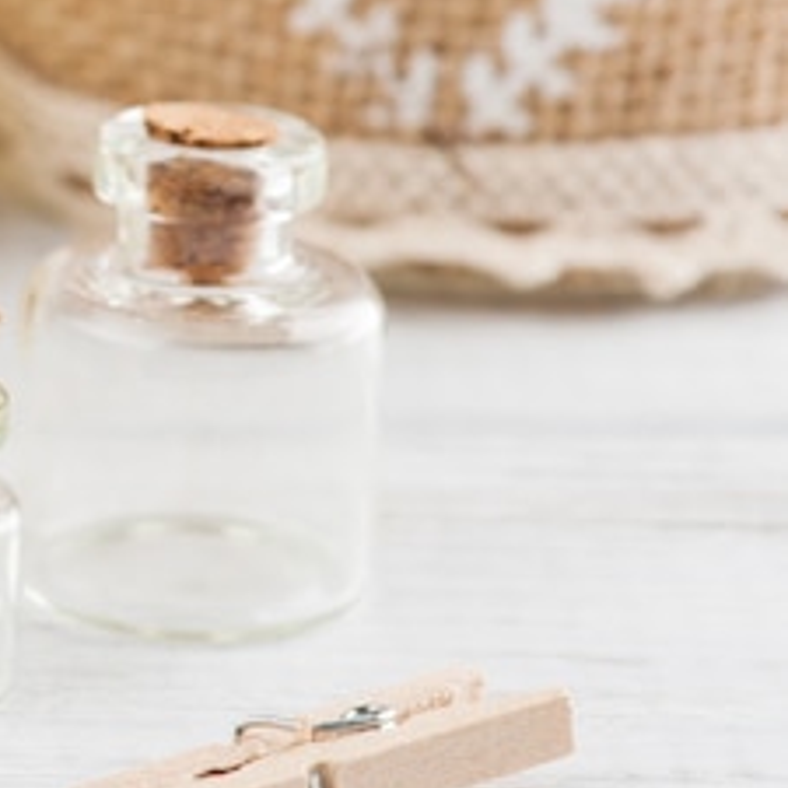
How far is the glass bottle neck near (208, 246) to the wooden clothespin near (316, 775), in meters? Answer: 0.041 meters
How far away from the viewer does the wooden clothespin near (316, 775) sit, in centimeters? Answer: 32.0 centimeters
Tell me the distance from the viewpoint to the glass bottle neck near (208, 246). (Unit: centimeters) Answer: 34.8 centimeters
